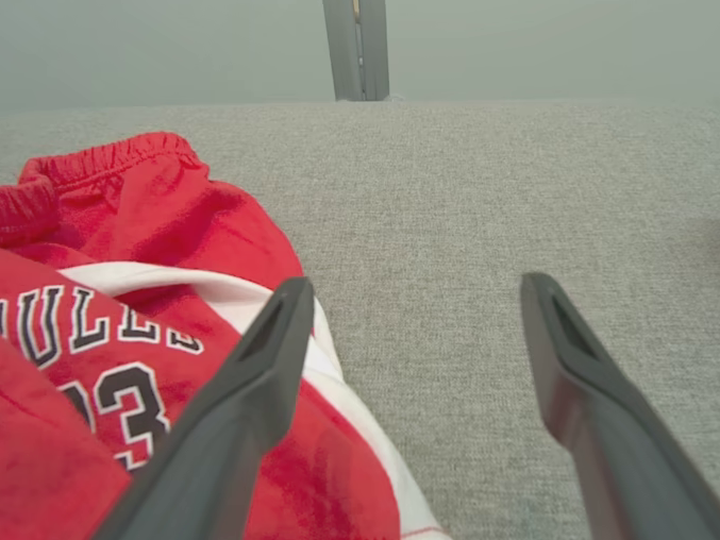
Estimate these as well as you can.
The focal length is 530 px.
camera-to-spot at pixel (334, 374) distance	164 mm
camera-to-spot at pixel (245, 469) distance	75 mm
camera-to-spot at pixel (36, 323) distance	146 mm
